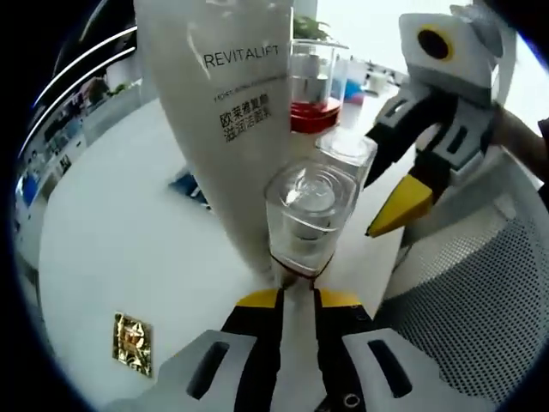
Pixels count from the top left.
Query: Can you tell how far the spot at (237, 286) is from the camera?
Result: The range from the camera to the spot at (237, 286) is 14.9 cm.
Query: please estimate depth for the spot at (395, 132)
Result: The picture puts the spot at (395, 132) at a depth of 10.7 cm.
Query: Checking: how far is the spot at (194, 300) from my camera right now?
Result: The distance from the camera to the spot at (194, 300) comes out to 13.5 cm.
Query: Depth estimate for the spot at (228, 210), please.
Result: From the lens, the spot at (228, 210) is about 6.6 cm away.
Query: Which is closest to the camera between the spot at (276, 304) and the spot at (214, 318)?
Result: Checking the spot at (276, 304) against the spot at (214, 318), the one with less depth is the spot at (276, 304).
Query: Based on this photo, what's the distance between the spot at (276, 304) and the spot at (395, 132)?
Result: In the real scene, the spot at (276, 304) and the spot at (395, 132) are separated by 13.6 cm, point to point.
Query: Estimate depth: the spot at (340, 302).
Result: The z-distance from the camera to the spot at (340, 302) is 8.6 cm.
